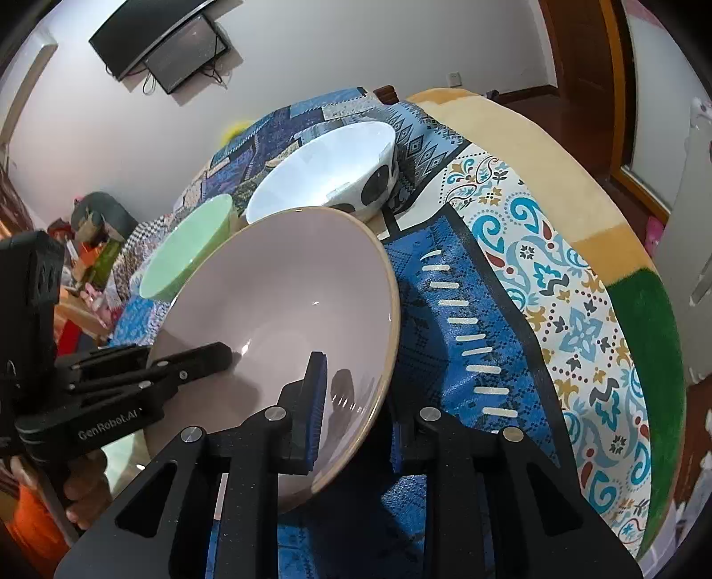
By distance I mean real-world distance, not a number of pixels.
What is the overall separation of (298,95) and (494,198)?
1.461 metres

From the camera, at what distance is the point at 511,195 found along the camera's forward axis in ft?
0.401

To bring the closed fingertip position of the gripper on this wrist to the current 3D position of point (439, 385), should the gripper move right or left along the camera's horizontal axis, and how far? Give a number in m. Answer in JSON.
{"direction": "right", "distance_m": 0.037}

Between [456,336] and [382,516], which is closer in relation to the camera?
[382,516]

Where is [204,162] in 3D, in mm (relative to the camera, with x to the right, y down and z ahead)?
(-828, -764, 1294)

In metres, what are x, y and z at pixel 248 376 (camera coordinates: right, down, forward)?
(-0.062, 0.050, 0.157)

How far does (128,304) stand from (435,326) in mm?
542

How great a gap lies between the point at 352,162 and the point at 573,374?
244mm

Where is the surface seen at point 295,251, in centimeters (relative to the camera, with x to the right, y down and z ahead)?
(-3.0, -2.5, 15.3)

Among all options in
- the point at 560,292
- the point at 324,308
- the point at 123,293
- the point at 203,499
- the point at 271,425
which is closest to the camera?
the point at 203,499

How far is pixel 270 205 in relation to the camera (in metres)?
0.241

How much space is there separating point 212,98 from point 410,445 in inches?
63.38

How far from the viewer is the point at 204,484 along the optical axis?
0.053m

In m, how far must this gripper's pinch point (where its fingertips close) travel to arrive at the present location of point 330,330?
0.025

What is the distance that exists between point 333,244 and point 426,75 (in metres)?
1.639

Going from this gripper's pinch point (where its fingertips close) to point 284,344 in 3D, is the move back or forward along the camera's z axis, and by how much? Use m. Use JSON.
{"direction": "forward", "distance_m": 0.030}

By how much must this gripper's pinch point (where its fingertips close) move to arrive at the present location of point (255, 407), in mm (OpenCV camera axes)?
(-54, 28, 13)

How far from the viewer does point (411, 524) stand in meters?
0.075

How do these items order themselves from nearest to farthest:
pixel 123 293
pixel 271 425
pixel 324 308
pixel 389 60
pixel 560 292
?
pixel 271 425 < pixel 560 292 < pixel 324 308 < pixel 123 293 < pixel 389 60

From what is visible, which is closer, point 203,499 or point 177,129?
point 203,499

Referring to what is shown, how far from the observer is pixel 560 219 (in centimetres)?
10.9

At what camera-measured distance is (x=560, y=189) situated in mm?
114

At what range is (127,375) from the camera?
10.3 centimetres

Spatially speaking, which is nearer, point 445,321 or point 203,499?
point 203,499

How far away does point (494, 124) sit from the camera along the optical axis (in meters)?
0.157

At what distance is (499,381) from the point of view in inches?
3.68

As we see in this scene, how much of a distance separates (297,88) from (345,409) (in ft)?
5.002
